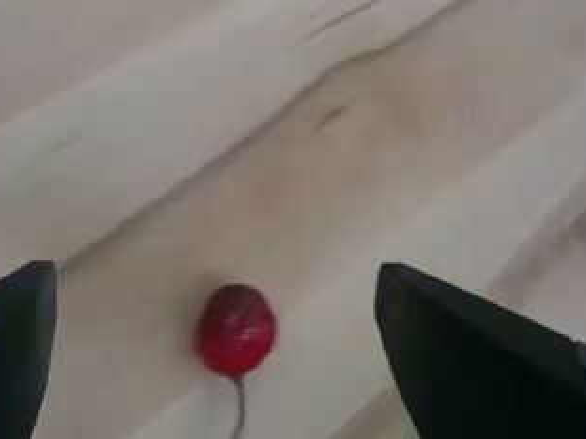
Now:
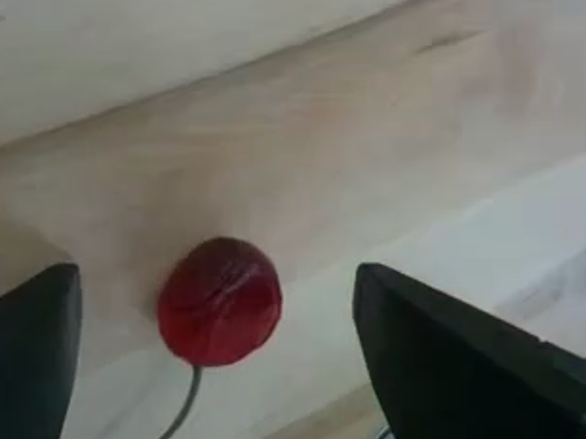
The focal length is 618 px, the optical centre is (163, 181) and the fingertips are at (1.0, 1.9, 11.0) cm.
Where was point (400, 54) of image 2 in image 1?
[307, 131]
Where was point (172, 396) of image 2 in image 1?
[227, 407]
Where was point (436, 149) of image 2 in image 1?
[367, 182]
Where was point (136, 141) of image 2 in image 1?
[147, 238]
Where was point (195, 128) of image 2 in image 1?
[184, 218]
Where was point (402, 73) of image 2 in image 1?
[316, 141]
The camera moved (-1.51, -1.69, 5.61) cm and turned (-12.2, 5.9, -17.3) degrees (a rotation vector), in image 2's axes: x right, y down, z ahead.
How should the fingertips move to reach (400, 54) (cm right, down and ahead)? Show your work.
Match in image 1: (307, 131)
Lens distortion: small
Corrected for the turn = (307, 131) rotated by (12.2, -5.9, 17.3) degrees = (274, 36)
Parallax in x = 274 - 400 = -126 px
Pixels from centre = 274 - 163 = 111 px
Depth = (focal length * move right - pixels from centre * move ahead) / parallax = (618 * (-1.51) - 111 * 5.61) / (-126) = (-933.18 - 622.71) / (-126) = -1555.89 / (-126) = 12.3 cm
Right of the camera = (x - centre x) * depth / focal length = (400 - 163) * 12.3 / 618 = 4.7 cm
Down from the camera = (y - centre y) * depth / focal length = (54 - 181) * 12.3 / 618 = -2.5 cm
Offset = (right, down, depth) - fingertips = (4.7, -2.5, 12.3) - (1.0, 1.9, 11.0) = (3.7, -4.4, 1.3) cm
Would closing now pinch that exact spot? no
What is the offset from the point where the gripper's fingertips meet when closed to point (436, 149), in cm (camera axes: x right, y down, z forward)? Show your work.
Match in image 1: (367, 182)
Lens distortion: small
Corrected for the turn = (367, 182) rotated by (12.2, -5.9, 17.3) degrees = (312, 103)
Parallax in x = 312 - 436 = -124 px
Pixels from centre = 312 - 163 = 149 px
Depth = (focal length * move right - pixels from centre * move ahead) / parallax = (618 * (-1.51) - 149 * 5.61) / (-124) = (-933.18 - 835.89) / (-124) = -1769.07 / (-124) = 14.3 cm
Right of the camera = (x - centre x) * depth / focal length = (436 - 163) * 14.3 / 618 = 6.3 cm
Down from the camera = (y - centre y) * depth / focal length = (149 - 181) * 14.3 / 618 = -0.7 cm
Offset = (right, down, depth) - fingertips = (6.3, -0.7, 14.3) - (1.0, 1.9, 11.0) = (5.3, -2.6, 3.3) cm
Would closing now pinch that exact spot? no
